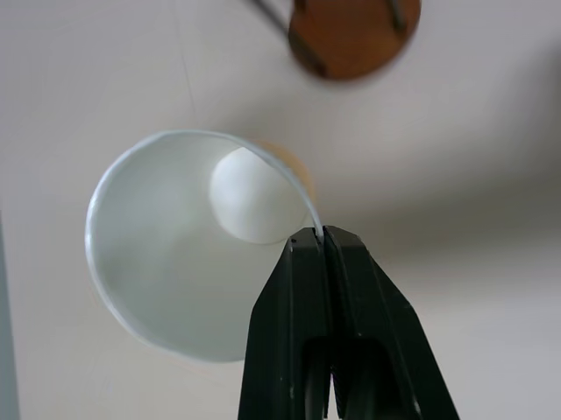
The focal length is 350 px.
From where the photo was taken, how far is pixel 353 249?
7.5 cm

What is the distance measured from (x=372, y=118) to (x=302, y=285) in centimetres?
22.4

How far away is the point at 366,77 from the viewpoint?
26.3 cm

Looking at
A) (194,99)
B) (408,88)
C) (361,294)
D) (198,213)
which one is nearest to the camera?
(361,294)

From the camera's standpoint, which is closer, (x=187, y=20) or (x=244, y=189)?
(x=244, y=189)

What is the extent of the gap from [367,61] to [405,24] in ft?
0.12

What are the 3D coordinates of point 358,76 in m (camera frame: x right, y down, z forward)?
(0.058, -0.104, 0.260)

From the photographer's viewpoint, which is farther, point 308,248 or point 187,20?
point 187,20

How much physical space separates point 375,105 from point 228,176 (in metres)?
0.15

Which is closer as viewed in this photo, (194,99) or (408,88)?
(408,88)

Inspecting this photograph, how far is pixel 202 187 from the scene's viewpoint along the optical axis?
0.16m

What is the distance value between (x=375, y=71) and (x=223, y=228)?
17.2 cm

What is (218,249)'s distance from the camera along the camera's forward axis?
16.5cm

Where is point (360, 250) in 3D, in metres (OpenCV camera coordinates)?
(0.017, 0.008, 0.075)

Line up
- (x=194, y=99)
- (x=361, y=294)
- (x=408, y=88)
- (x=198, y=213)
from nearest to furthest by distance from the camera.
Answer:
1. (x=361, y=294)
2. (x=198, y=213)
3. (x=408, y=88)
4. (x=194, y=99)

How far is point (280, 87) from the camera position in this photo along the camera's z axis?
0.30 m

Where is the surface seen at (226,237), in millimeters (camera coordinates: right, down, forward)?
(-27, 12, 173)

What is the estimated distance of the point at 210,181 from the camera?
0.17 m

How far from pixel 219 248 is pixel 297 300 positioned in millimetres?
108

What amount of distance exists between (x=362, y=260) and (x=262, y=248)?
105 millimetres

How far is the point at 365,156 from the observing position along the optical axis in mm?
264

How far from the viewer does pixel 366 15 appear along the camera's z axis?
0.838 feet

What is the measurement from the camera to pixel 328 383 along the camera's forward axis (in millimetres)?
64
